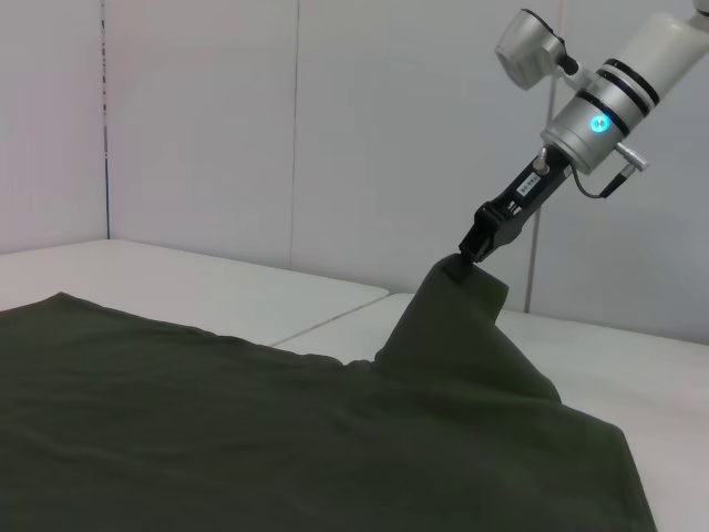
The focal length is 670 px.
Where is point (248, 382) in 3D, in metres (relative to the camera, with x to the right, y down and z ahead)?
(-0.088, 0.100, 0.603)

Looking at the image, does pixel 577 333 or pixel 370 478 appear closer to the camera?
pixel 370 478

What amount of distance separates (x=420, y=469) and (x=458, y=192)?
1.708 feet

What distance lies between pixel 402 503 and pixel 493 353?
207mm

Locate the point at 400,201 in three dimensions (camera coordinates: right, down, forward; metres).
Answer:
(0.076, -0.099, 0.957)

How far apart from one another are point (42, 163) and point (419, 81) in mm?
612

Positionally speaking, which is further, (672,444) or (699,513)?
(672,444)

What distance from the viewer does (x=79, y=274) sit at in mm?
956

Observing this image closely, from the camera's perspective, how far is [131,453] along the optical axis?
1.546 feet

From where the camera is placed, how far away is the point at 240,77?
1031 millimetres

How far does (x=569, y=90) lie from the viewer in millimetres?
827

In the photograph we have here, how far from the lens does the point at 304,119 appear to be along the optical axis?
999 millimetres

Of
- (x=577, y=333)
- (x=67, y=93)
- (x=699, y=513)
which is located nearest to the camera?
(x=699, y=513)

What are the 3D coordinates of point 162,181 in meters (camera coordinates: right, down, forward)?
(-0.311, -0.151, 1.142)

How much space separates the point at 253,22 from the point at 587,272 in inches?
23.37

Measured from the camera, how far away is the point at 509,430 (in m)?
0.513

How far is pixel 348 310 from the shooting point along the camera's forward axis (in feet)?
2.827

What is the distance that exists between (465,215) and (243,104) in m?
0.388

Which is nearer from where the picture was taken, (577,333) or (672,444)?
(672,444)

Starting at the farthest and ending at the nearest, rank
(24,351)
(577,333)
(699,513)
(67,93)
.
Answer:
(67,93), (577,333), (24,351), (699,513)

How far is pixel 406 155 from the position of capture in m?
0.939

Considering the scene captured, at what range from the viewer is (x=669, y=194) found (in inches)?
31.30

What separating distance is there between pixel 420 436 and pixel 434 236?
47.0cm
